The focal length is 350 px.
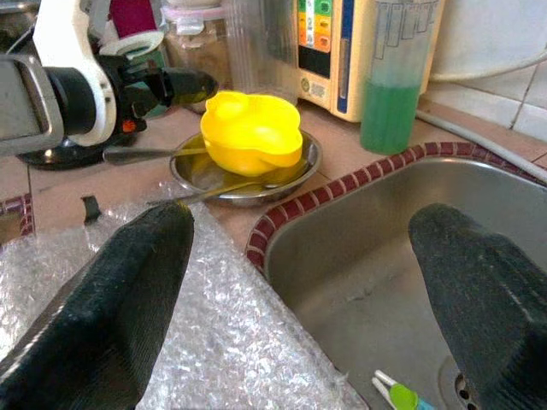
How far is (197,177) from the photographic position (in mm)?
378

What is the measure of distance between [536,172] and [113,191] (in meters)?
0.46

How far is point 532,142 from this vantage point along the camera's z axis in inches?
16.38

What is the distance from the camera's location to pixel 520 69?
412mm

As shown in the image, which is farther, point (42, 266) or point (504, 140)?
point (504, 140)

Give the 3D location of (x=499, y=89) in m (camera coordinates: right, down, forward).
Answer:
(0.295, -0.146, 0.438)

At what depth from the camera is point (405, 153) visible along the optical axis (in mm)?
415

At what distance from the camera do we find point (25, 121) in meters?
0.21

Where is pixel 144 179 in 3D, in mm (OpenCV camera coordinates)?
(-147, -25, 395)

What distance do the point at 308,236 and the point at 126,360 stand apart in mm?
312

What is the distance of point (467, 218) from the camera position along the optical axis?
0.09 m

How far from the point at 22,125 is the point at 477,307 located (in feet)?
0.81

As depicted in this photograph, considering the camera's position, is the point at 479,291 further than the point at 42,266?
No

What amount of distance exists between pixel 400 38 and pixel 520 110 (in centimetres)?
21.6

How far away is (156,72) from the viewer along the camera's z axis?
0.27 metres

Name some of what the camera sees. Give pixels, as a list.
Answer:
- spoon handle (140,155)

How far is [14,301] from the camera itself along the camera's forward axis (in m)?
0.26

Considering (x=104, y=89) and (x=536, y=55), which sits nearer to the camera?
(x=104, y=89)
